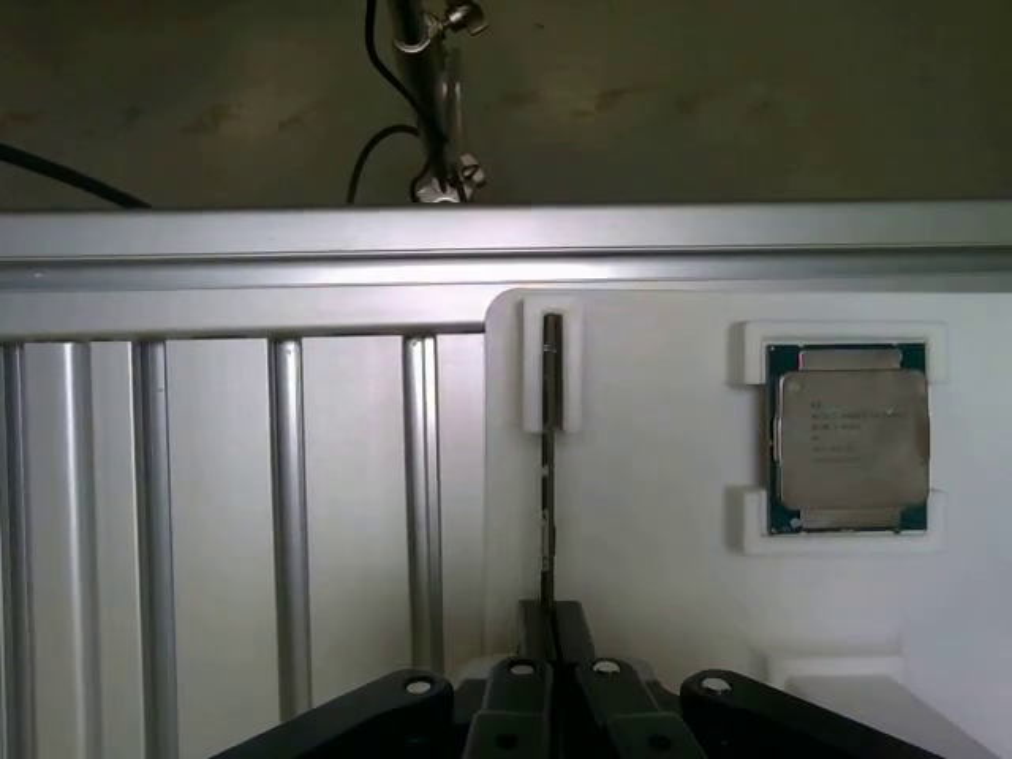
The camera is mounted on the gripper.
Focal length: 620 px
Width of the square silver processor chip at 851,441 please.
Around 4.2 cm
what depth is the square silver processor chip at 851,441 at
Around 16.7 cm
